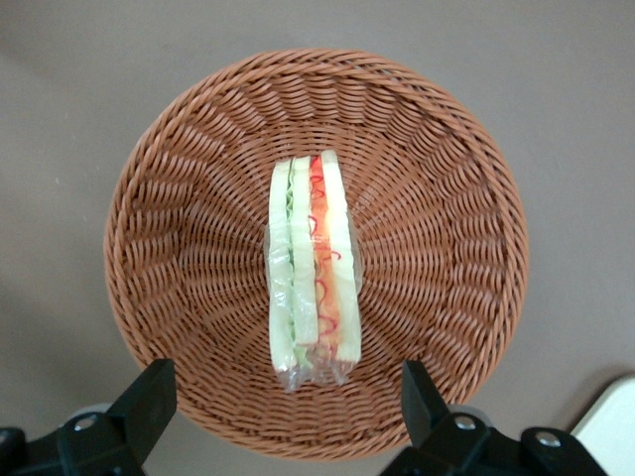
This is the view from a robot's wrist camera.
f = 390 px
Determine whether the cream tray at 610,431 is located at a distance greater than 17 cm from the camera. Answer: Yes
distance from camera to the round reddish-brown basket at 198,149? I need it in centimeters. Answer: 27.7
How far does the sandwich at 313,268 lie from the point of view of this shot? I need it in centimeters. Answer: 22.0
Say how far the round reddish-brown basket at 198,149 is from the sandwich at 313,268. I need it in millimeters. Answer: 130
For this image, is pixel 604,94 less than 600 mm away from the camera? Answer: Yes
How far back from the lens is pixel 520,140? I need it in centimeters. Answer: 30.2
